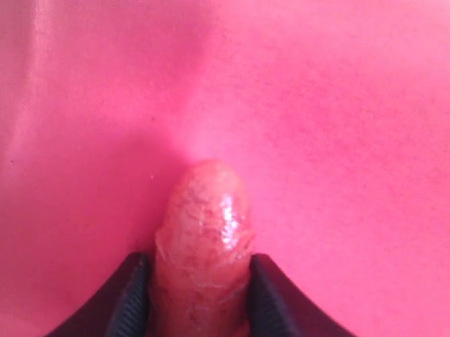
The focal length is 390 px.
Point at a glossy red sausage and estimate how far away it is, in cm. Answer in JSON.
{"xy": [198, 331], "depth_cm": 9.8}
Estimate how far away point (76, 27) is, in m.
0.114
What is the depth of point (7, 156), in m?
0.121
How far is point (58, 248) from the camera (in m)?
0.123
